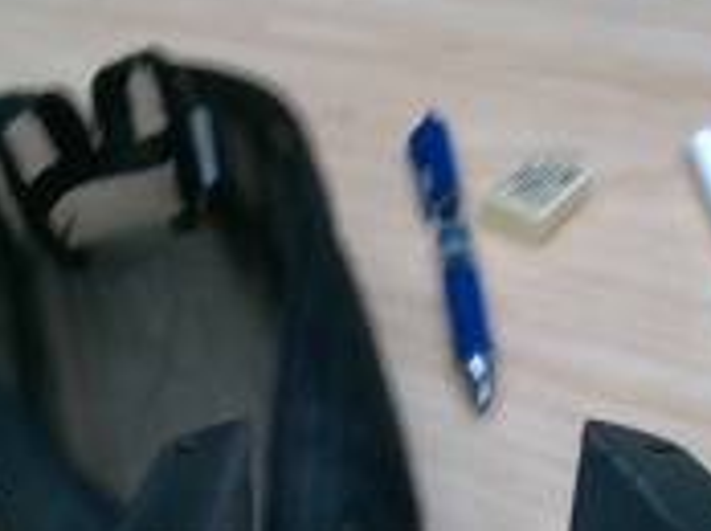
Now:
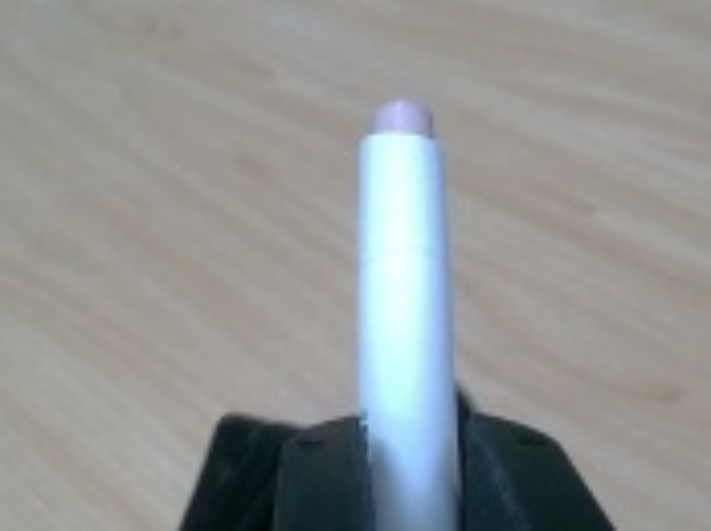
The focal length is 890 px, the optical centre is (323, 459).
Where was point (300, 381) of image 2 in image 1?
hidden
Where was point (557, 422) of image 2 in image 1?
hidden
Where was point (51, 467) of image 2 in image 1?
out of view
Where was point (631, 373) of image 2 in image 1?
[315, 106]
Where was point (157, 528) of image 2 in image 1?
out of view
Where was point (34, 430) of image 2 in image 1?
out of view
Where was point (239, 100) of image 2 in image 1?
out of view
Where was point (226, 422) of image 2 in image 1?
out of view
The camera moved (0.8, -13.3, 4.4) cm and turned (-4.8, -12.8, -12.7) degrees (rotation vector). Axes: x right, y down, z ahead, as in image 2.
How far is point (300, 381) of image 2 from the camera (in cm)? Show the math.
In image 1: hidden, so can't triangulate
Estimated depth ~ 30.4 cm
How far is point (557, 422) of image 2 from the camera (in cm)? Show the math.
In image 1: hidden, so can't triangulate
Estimated depth ~ 28.0 cm
